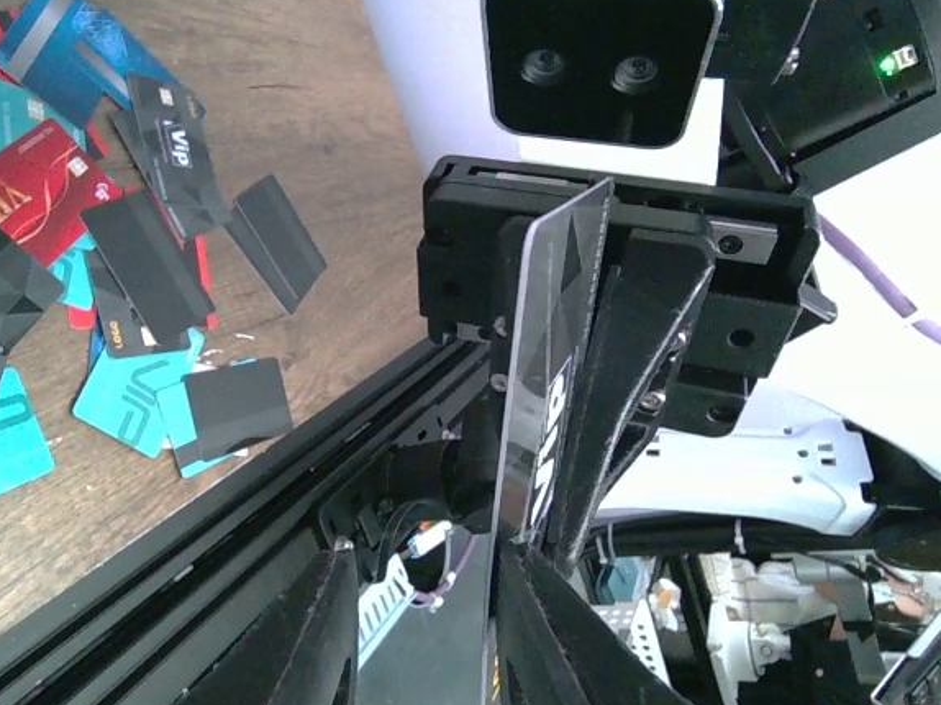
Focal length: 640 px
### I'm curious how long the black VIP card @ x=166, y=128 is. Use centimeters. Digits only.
10.5

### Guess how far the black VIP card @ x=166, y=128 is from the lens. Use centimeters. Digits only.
41.8

